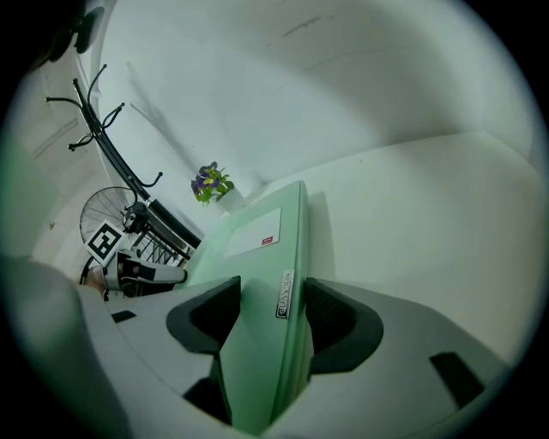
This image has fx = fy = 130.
What distance is point <293, 301> from the camera at? A rough figure will do.
around 8 centimeters

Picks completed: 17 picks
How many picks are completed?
17 picks have been completed.

Is point <352, 278> nearer the camera than point <188, 131> is?
yes

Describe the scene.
A wide, fisheye view shows black gripper fingers on either side of a pale green, box-like object on a white surface. A plant with purple flowers sits behind it against a white wall. On the left are a black rack with curved hooks, a round wire cage like a fan's and a black and white square marker.

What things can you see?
I can see a pale green box-like object, a plant with purple flowers, a black coat rack, a fan-like wire cage, a black and white square marker and black gripper fingers.

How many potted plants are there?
Just one.

Camera distance of point <373, 207>? A rough figure will do.
around 15 centimeters

Who's closer to the camera, the small tag @ <284, 295> or point <327, 177>?
the small tag @ <284, 295>

